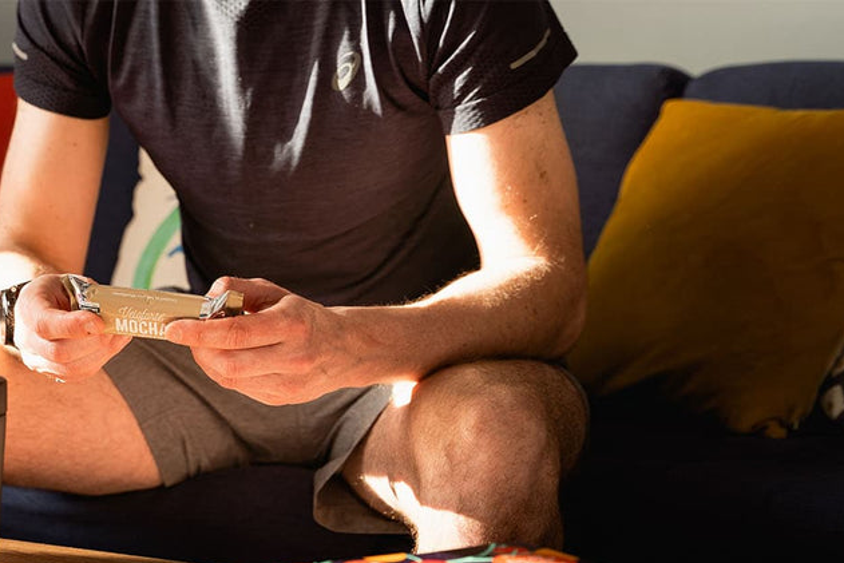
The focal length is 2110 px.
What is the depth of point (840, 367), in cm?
204.7
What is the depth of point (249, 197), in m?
2.026
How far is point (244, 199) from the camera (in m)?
2.030
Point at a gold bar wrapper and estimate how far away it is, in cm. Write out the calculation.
Pixel: (147, 306)
Endpoints: (70, 301), (241, 312)
Size in pixels = √((241 - 70)² + (312 - 301)²) = 171 px
Actual size ≈ 12.0 cm
Depth = focal length × actual size / size in pixels = 2110 × 12.0 / 171 = 148.1 cm
